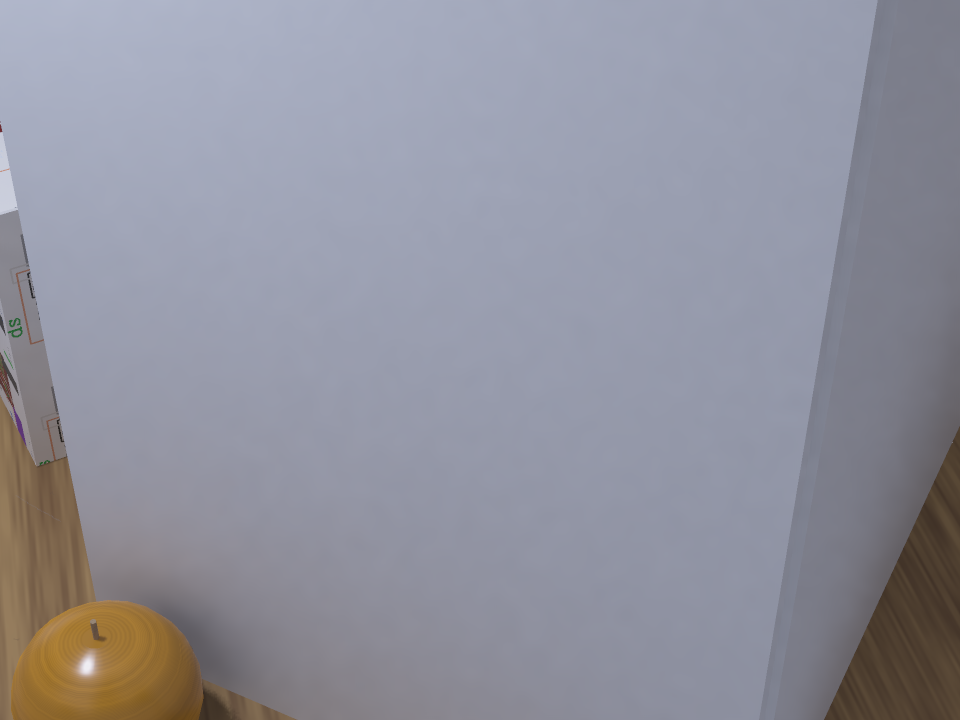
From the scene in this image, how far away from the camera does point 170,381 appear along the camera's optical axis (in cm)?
71.4

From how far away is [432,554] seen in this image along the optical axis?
27.66 inches

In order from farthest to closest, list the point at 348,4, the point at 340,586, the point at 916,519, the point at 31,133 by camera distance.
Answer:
1. the point at 916,519
2. the point at 340,586
3. the point at 31,133
4. the point at 348,4

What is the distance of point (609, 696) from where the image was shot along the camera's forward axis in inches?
27.73

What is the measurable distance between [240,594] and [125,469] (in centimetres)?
7.2

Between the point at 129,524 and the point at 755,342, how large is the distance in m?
0.331

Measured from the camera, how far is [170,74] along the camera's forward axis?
0.613 m

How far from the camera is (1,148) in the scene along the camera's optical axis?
875 millimetres

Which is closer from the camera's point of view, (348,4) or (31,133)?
(348,4)

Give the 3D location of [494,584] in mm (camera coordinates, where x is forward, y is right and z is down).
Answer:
(696, 5, 84)

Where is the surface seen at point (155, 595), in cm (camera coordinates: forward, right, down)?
(81.3, -14.2, 10.3)

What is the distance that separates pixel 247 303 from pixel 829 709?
0.337 meters

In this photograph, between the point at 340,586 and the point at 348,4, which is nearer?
the point at 348,4

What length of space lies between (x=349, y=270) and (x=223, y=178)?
0.174 ft

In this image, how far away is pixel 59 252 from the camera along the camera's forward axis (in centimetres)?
69.8

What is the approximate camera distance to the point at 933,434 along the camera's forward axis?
0.865 meters

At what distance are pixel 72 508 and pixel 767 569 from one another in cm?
41.8

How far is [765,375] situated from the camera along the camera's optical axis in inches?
22.45

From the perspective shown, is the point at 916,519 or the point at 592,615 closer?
the point at 592,615

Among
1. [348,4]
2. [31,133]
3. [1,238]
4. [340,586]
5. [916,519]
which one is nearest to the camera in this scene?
[348,4]

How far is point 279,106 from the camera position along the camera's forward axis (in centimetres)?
59.8

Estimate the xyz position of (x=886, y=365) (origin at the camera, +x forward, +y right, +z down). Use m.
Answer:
(0.662, 0.145, 0.002)

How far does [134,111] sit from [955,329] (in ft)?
1.252
